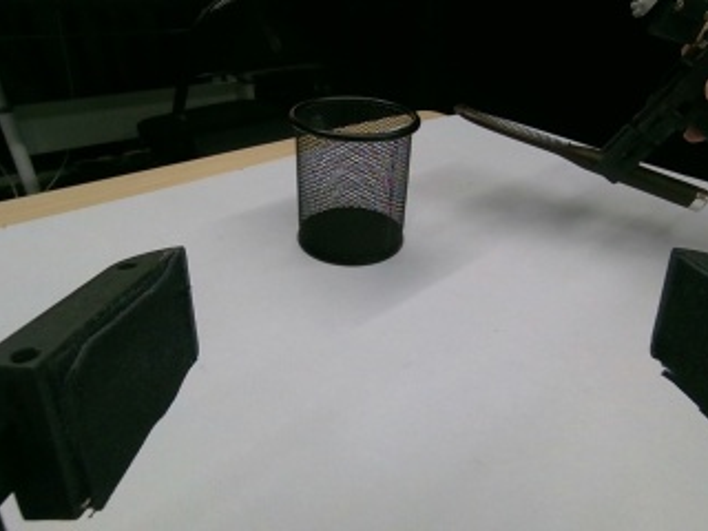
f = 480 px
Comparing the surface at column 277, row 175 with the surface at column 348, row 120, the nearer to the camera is the surface at column 348, row 120.
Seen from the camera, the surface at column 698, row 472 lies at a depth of 21 centimetres.
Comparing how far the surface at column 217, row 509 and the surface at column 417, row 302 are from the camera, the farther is the surface at column 417, row 302.
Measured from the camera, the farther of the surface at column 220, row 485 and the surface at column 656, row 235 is the surface at column 656, row 235.
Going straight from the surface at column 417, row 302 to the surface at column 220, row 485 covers 16 centimetres.
